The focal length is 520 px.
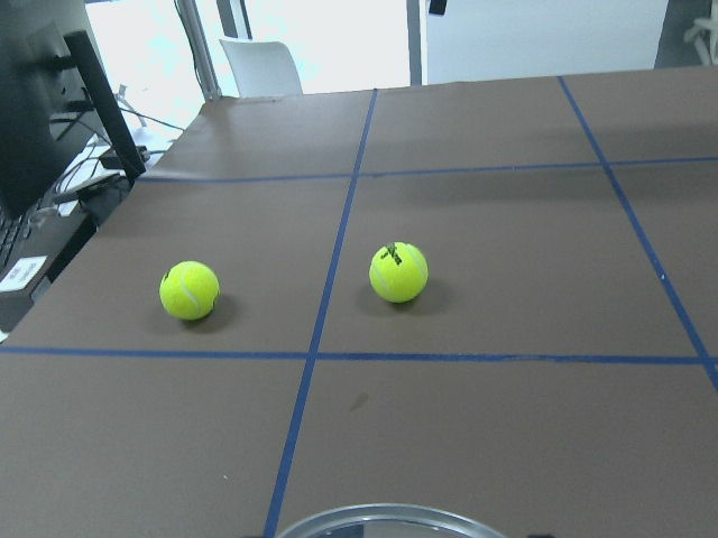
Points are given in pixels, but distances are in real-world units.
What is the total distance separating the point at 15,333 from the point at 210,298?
26.4 cm

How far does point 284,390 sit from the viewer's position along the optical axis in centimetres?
53.8

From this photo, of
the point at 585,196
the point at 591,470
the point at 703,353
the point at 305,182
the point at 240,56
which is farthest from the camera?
the point at 240,56

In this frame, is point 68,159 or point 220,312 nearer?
point 220,312

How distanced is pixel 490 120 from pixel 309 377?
2.210ft

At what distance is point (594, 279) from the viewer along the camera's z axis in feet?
2.03

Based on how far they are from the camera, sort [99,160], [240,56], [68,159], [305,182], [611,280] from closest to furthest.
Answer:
[611,280] < [305,182] < [68,159] < [99,160] < [240,56]

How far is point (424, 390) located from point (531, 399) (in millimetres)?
101

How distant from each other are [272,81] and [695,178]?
5.038 ft

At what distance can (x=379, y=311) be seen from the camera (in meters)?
0.62

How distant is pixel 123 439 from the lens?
20.16 inches

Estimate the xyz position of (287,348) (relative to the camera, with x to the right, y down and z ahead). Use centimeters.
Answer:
(-8.0, 8.7, 58.6)

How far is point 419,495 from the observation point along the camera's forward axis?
0.43 metres

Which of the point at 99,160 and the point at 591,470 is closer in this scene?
the point at 591,470

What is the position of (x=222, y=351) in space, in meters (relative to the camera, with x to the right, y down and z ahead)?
(-0.155, 0.091, 0.593)

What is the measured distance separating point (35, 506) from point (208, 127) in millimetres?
844

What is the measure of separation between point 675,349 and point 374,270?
322 mm

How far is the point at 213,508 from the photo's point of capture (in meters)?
0.45

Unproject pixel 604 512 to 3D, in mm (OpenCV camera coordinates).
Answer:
(192, 190, 408)

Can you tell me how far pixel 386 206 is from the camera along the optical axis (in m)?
0.80

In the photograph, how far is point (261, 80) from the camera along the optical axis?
1.94 metres

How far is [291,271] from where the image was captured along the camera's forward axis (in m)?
0.70

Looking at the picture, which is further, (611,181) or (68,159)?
(68,159)
